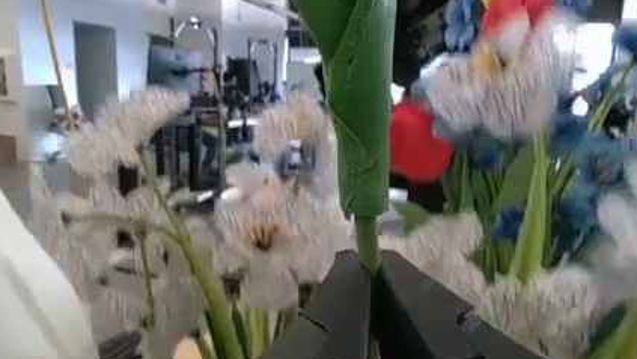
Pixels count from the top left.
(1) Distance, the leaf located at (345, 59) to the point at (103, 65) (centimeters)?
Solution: 556
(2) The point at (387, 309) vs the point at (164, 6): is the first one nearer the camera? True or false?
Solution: True
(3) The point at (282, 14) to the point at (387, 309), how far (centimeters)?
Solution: 546
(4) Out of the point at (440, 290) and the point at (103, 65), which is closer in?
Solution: point at (440, 290)
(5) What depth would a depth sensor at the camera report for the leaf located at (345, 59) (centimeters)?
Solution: 9
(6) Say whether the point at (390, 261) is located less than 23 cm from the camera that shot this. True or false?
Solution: True
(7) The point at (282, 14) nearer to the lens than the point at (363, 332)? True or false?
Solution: False
